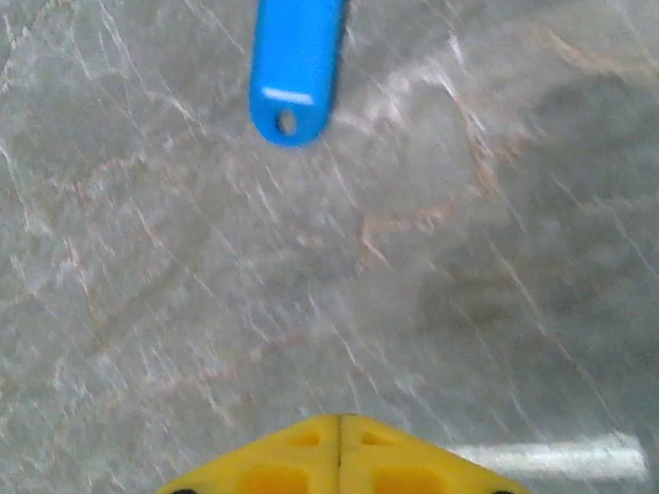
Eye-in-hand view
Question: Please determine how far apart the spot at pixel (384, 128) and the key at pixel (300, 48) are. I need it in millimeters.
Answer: 26

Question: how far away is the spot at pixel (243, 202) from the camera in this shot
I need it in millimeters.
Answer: 127

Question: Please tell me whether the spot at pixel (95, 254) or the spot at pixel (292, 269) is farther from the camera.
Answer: spot at pixel (95, 254)

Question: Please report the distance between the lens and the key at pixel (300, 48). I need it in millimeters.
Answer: 107

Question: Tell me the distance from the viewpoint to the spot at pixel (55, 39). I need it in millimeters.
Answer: 146

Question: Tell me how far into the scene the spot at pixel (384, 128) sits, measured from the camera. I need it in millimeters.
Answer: 106

